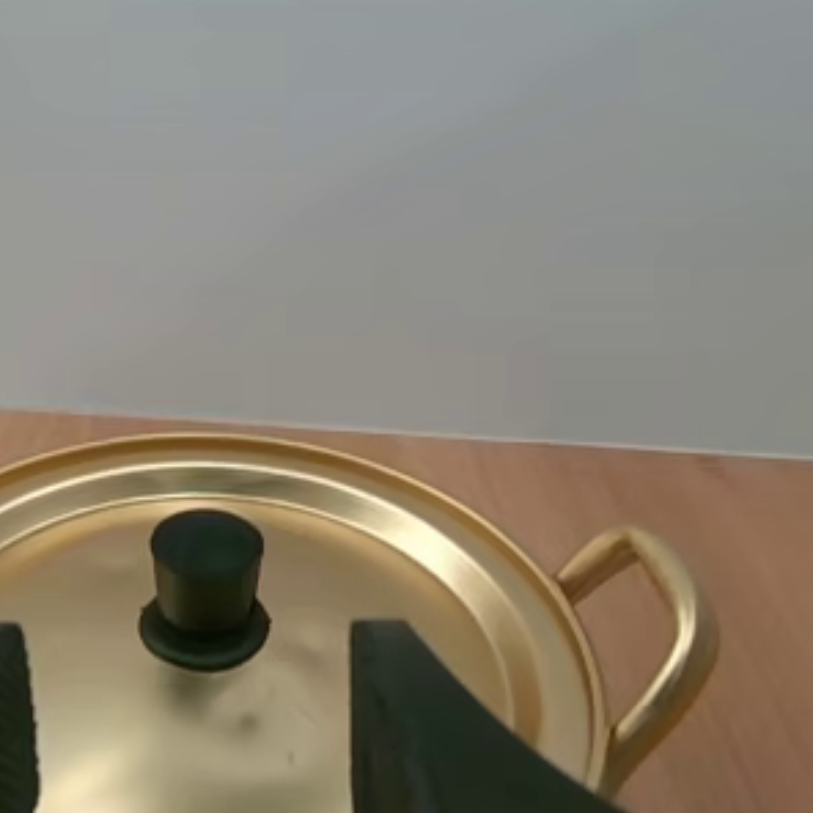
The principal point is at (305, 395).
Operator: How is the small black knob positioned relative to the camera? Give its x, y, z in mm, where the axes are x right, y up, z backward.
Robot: [-21, -47, -218]
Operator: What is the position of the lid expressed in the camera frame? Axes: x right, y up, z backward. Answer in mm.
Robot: [-32, -62, -200]
